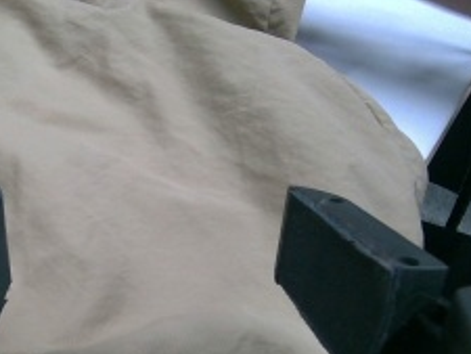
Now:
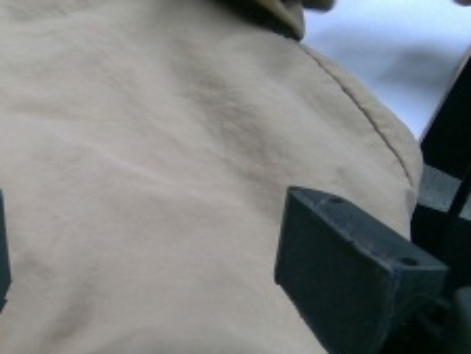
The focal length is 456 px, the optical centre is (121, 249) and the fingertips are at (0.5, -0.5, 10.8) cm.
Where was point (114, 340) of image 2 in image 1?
[144, 325]
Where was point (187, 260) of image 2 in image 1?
[209, 258]
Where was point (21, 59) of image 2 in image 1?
[50, 78]
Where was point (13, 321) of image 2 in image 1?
[53, 308]
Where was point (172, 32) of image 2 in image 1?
[182, 40]
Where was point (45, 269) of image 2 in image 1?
[81, 262]
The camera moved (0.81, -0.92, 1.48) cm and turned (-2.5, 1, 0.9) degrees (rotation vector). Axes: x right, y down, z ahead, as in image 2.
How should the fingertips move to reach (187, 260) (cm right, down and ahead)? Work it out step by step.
Same point in image 1: (209, 258)
Lens distortion: small
With the camera's turn undone = (209, 258) rotated by (2.5, -1, -0.9) degrees = (201, 237)
Disparity in y = 237 - 260 = -23 px
Pixels from centre = 237 - 249 = -12 px
Depth = (focal length * move down - pixels from centre * move ahead) / disparity = (456 * (-0.92) - (-12) * 1.48) / (-23) = (-419.52 - (-17.76)) / (-23) = -401.76 / (-23) = 17.5 cm
Right of the camera = (x - centre x) * depth / focal length = (187 - 121) * 17.5 / 456 = 2.5 cm
Down from the camera = (y - centre y) * depth / focal length = (260 - 249) * 17.5 / 456 = 0.4 cm
Offset = (right, down, depth) - fingertips = (2.5, 0.4, 17.5) - (0.5, -0.5, 10.8) = (2.0, 0.9, 6.7) cm
Would the fingertips close on that exact spot? no
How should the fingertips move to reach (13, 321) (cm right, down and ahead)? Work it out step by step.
Same point in image 1: (53, 308)
Lens distortion: small
With the camera's turn undone = (53, 308) rotated by (2.5, -1, -0.9) degrees = (46, 289)
Disparity in x = 46 - 13 = 33 px
Pixels from centre = 46 - 121 = -75 px
Depth = (focal length * move right - pixels from centre * move ahead) / disparity = (456 * 0.81 - (-75) * 1.48) / 33 = (369.36 - (-111)) / 33 = 480.36 / 33 = 14.6 cm
Right of the camera = (x - centre x) * depth / focal length = (13 - 121) * 14.6 / 456 = -3.5 cm
Down from the camera = (y - centre y) * depth / focal length = (321 - 249) * 14.6 / 456 = 2.3 cm
Offset = (right, down, depth) - fingertips = (-3.5, 2.3, 14.6) - (0.5, -0.5, 10.8) = (-4.0, 2.8, 3.8) cm
Would the fingertips close on that exact spot? no
